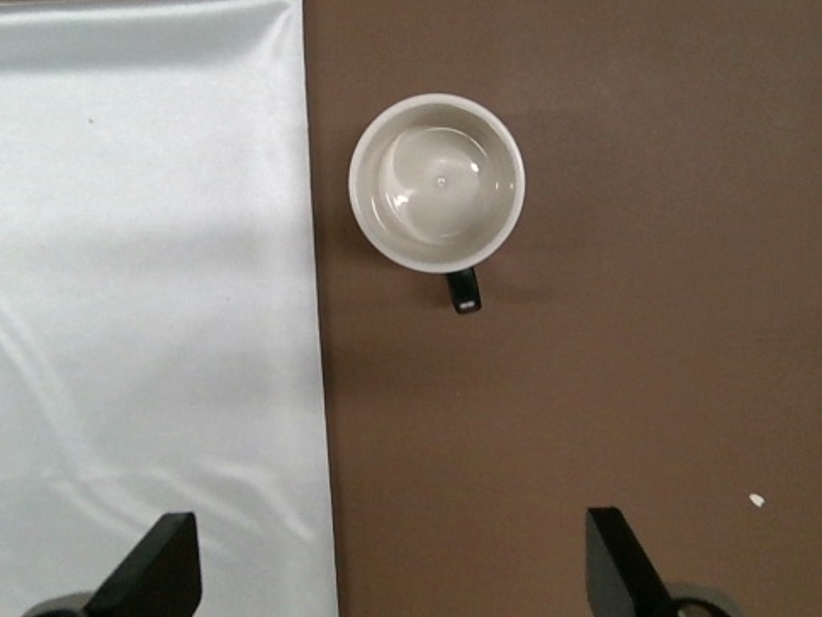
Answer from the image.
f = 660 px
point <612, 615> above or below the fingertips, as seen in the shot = Below.
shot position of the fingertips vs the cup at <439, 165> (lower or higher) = Lower.
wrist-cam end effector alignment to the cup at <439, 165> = Right by 1.5 cm and up by 10.2 cm.
